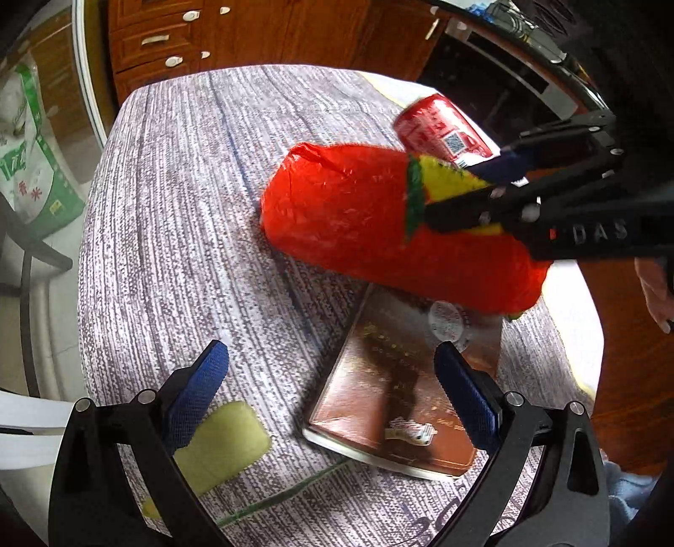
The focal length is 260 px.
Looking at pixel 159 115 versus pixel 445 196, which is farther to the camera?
pixel 159 115

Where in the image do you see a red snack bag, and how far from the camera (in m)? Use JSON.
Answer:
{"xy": [349, 214], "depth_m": 0.133}

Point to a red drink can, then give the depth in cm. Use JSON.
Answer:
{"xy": [438, 126], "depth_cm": 15.8}

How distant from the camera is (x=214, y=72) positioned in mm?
252

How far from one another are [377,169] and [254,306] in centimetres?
10.3

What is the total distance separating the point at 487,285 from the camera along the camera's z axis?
0.131m

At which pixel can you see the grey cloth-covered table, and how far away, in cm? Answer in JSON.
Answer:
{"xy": [189, 189], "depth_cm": 16.2}

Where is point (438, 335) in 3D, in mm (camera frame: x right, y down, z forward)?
(62, 35, 135)

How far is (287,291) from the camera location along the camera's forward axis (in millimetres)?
149

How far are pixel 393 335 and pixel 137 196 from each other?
0.653 feet

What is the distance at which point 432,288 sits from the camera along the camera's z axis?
0.453ft

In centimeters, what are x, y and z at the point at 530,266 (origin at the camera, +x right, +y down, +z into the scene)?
(12.3, -0.4, 12.4)

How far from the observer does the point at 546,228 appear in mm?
55

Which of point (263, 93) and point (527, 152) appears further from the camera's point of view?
point (263, 93)

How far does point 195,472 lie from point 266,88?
370mm

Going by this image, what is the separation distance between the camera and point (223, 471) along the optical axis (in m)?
0.092

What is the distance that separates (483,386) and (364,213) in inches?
3.88

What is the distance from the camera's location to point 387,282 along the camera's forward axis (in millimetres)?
140

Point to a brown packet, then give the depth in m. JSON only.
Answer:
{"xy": [391, 404], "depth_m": 0.111}

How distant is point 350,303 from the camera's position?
156mm

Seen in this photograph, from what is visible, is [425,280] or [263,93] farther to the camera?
[263,93]
